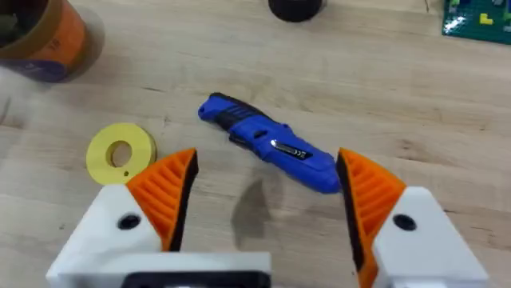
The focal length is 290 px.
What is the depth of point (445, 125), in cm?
39.1
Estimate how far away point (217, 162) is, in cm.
39.5
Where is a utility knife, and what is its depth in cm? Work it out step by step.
Position in the image: (271, 148)
Opposite edges: (263, 160), (284, 124)
Apparent span = sqrt((284 - 263)**2 + (160 - 124)**2) = 42 px
Real span ~ 5.4 cm
Depth = focal length * real span / apparent span = 290 * 5.4 / 42 = 37.3 cm
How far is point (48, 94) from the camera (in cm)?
43.8
